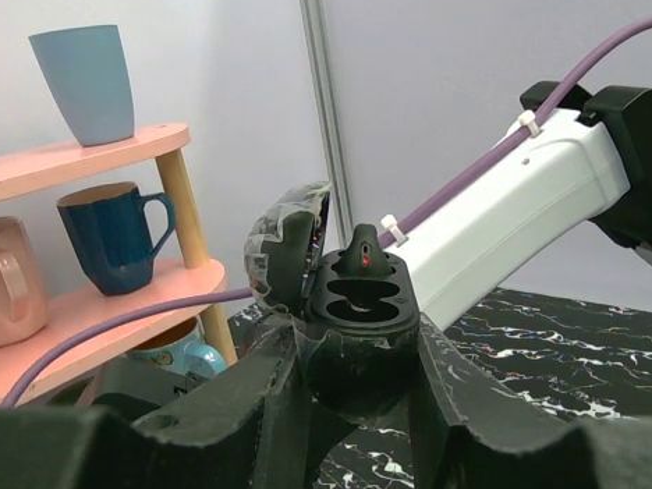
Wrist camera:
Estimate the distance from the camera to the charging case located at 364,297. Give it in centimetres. About 12.8 cm
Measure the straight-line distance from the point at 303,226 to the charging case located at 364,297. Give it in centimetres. About 3.0 cm
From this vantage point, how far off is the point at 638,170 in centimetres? About 27.3 cm
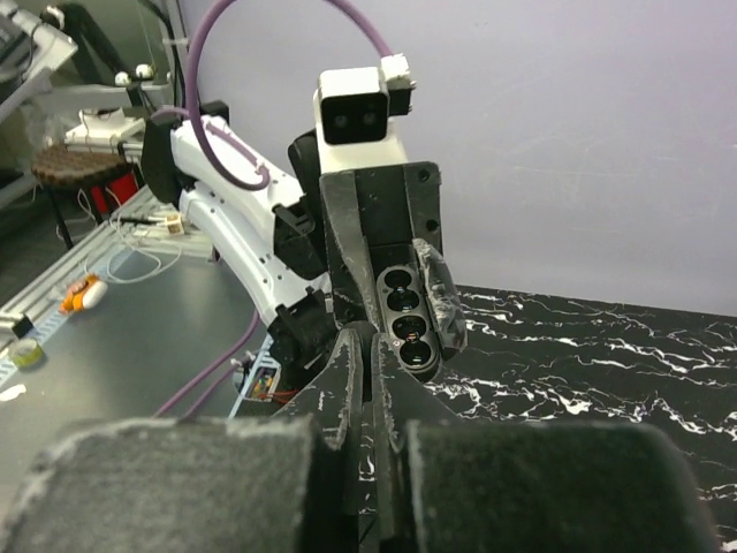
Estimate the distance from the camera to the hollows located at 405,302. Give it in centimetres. About 24.1 cm
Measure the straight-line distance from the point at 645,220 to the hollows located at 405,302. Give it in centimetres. About 66.2 cm
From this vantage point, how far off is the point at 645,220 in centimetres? About 73.3 cm
